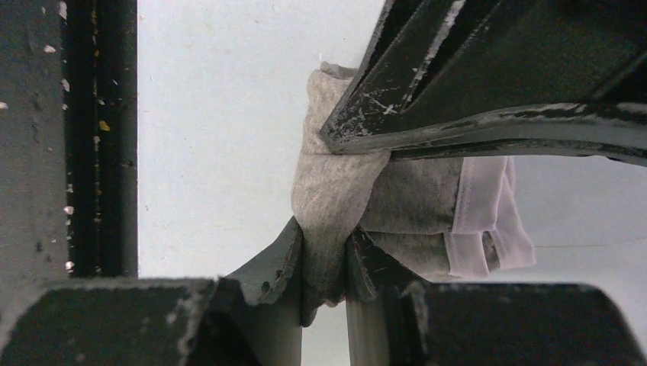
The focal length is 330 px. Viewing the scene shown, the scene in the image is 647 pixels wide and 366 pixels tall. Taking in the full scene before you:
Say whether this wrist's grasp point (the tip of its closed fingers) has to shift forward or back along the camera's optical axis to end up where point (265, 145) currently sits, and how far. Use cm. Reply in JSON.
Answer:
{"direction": "forward", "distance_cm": 3.3}

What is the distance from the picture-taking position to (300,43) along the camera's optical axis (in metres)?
0.175

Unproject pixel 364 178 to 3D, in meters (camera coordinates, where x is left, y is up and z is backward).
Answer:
(-0.014, 0.002, -0.119)

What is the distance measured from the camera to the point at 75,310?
3.3 cm

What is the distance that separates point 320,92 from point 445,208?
0.279ft

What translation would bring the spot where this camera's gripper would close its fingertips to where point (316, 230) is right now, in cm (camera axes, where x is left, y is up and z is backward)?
(0.3, 0.0, 3.0)

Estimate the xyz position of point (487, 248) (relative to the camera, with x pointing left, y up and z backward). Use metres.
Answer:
(-0.084, -0.034, -0.170)

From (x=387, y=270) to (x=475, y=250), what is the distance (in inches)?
3.88

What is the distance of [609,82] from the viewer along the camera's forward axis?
56 millimetres

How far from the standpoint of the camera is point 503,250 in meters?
0.169

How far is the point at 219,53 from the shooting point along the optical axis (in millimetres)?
173

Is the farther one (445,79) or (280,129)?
(280,129)

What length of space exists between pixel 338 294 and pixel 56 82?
0.582ft

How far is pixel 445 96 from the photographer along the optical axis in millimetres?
86

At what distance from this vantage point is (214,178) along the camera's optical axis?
0.184m

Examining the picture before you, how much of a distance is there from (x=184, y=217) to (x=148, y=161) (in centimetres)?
3.7

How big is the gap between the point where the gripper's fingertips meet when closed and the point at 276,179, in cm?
5.0

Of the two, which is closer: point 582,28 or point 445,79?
point 582,28

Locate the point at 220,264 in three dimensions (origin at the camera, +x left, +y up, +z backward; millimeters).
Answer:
(62, -47, -193)

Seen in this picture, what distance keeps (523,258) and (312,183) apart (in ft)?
0.406

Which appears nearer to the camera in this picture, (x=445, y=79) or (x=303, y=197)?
(x=445, y=79)

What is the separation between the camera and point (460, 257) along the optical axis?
0.163 metres

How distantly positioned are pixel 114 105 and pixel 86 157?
1.30 inches

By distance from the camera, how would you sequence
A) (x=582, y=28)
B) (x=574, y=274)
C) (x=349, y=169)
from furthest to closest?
(x=574, y=274)
(x=349, y=169)
(x=582, y=28)

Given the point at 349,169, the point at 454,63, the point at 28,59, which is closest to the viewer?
the point at 454,63

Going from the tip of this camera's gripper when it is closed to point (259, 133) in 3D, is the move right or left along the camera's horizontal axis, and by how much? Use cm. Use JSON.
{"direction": "left", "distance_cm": 3.6}

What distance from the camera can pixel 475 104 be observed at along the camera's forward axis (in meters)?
0.079
